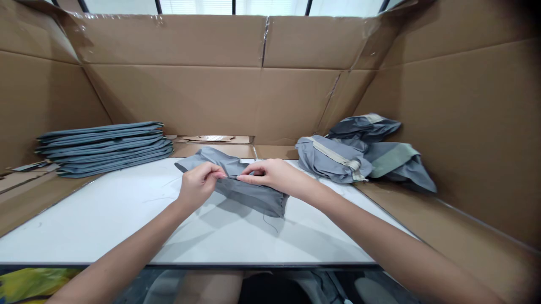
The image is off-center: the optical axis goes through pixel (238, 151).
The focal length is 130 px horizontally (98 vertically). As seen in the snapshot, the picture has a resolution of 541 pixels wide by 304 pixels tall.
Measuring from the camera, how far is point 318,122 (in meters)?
0.641

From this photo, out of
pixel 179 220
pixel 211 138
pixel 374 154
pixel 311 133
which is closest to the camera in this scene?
pixel 179 220

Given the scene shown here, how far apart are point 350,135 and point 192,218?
0.705 meters

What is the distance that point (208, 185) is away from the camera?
0.736 ft

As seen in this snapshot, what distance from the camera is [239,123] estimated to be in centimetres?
65.4

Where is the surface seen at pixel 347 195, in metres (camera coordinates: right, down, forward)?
(0.310, 0.166, 0.375)

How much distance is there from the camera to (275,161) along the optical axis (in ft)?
0.697

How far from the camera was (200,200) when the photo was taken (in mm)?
221

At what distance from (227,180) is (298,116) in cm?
56.2

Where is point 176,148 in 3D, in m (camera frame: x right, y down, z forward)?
(-0.325, -0.021, 0.690)

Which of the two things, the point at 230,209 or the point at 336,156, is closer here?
the point at 230,209

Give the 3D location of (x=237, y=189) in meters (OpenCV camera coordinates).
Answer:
(-0.002, 0.097, 0.252)

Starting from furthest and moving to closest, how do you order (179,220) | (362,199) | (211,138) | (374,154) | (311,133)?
(211,138) > (311,133) > (374,154) > (362,199) > (179,220)

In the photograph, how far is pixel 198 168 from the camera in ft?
0.722

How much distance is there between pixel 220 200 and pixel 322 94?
672mm

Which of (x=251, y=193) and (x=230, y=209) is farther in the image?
(x=230, y=209)

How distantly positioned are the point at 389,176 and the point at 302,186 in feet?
1.365

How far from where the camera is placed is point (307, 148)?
20.50 inches

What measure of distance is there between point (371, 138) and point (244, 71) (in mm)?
591

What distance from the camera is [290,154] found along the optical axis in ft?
2.006

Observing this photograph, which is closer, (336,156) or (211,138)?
(336,156)

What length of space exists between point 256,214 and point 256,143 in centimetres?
48.2

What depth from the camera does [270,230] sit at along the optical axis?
271 millimetres
